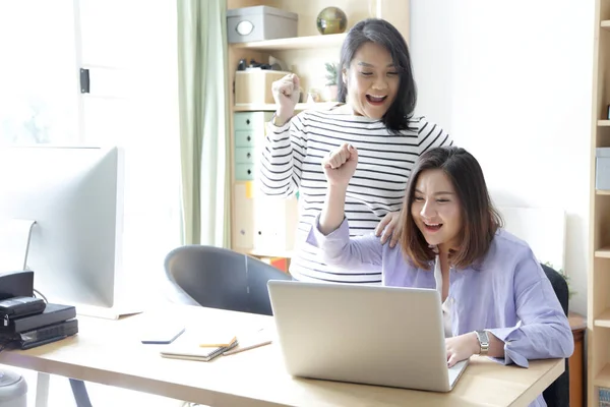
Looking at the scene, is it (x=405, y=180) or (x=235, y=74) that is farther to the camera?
(x=235, y=74)

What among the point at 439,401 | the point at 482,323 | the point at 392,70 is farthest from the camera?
the point at 392,70

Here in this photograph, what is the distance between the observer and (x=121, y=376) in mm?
1581

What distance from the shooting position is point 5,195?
1893mm

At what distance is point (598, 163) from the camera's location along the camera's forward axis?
9.65 ft

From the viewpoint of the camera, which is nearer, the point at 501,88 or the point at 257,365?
the point at 257,365

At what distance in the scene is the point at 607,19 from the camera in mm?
2934

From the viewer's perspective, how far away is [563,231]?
10.6 ft

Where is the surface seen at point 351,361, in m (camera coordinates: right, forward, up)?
(0.09, 1.46, -0.31)

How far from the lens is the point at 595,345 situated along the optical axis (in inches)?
121

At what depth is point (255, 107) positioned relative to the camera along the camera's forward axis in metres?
3.73

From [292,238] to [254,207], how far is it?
0.25 m

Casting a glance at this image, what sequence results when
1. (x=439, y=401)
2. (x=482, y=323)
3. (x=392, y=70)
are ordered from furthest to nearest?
1. (x=392, y=70)
2. (x=482, y=323)
3. (x=439, y=401)

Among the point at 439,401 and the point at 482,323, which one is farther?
the point at 482,323

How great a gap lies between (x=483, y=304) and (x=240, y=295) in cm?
113

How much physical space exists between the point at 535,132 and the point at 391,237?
1.68 m

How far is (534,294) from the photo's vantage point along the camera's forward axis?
1669mm

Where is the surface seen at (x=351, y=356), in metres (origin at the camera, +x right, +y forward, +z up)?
(0.09, 1.45, -0.29)

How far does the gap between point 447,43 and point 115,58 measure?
1547 mm

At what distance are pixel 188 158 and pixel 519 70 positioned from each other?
1.59m

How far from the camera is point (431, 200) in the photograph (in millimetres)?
1768

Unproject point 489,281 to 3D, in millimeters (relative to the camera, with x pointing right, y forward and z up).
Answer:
(426, 1742, -180)

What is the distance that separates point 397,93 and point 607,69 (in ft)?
4.42
